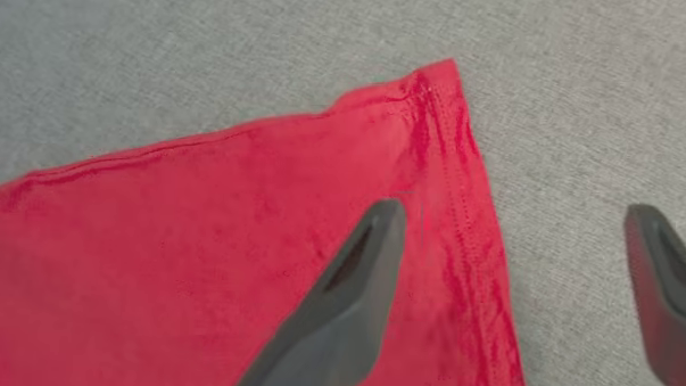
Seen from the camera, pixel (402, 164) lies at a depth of 24.4cm.
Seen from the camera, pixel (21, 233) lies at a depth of 27.7cm.
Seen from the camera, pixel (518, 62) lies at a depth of 24.8cm.
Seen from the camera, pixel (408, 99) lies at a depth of 24.9cm.
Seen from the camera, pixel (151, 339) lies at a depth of 25.5cm.
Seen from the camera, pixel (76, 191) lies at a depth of 27.5cm.
